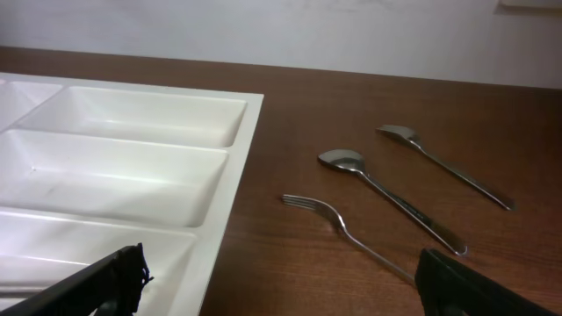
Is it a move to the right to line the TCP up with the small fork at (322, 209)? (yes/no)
yes

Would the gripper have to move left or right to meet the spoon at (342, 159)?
right

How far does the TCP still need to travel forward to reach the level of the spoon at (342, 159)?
about 250 millimeters

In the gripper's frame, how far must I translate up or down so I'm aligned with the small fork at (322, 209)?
down 106 millimeters

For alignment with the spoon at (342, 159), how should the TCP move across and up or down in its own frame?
right 78 millimeters and down 79 millimeters

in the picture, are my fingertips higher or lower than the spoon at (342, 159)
lower

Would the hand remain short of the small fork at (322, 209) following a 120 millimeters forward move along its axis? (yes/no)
yes

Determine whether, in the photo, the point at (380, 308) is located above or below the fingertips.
below

